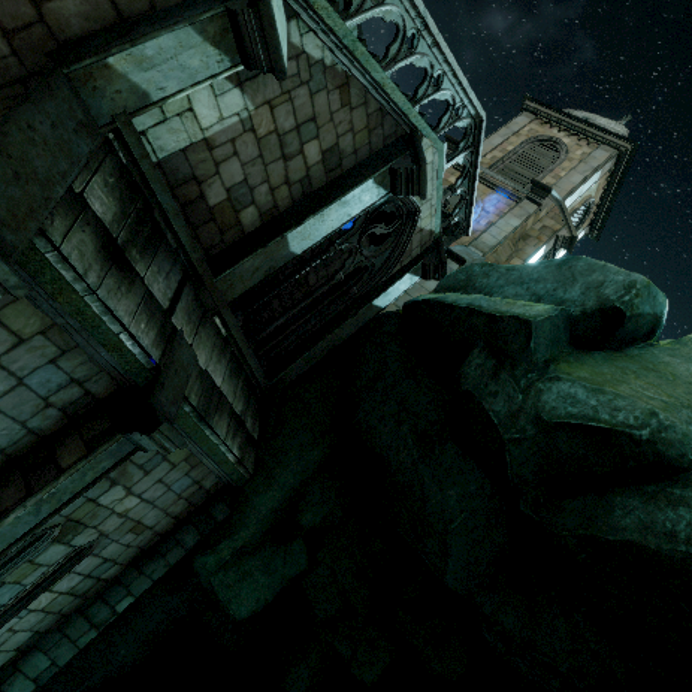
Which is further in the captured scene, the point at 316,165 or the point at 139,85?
the point at 316,165

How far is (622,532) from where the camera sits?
5.23 metres

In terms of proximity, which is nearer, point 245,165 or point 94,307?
point 94,307

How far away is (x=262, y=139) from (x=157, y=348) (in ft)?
10.2

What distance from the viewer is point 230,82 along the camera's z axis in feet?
18.6

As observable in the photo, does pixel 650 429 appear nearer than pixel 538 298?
Yes

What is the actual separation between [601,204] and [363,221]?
17.6 metres

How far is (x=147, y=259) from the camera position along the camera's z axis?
18.5ft

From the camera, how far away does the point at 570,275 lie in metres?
7.41

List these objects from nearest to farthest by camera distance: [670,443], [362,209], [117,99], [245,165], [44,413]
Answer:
[117,99]
[670,443]
[44,413]
[245,165]
[362,209]

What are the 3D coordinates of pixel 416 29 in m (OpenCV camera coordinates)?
(1.09, -4.89, 6.87)

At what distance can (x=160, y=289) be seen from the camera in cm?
597

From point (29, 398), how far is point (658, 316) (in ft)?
26.1

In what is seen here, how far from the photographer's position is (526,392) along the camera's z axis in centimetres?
639

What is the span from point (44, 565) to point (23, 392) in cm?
338

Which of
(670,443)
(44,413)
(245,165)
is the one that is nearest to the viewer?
(670,443)

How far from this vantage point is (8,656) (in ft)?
27.0

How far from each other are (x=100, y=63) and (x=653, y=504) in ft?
23.4

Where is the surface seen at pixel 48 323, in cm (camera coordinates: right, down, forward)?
(-291, -26, 504)

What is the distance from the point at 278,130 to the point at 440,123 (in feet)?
12.2

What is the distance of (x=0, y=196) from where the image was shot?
3759 mm

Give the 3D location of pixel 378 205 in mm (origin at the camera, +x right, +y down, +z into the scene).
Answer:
(675, -2787, 9150)

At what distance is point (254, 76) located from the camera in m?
5.83
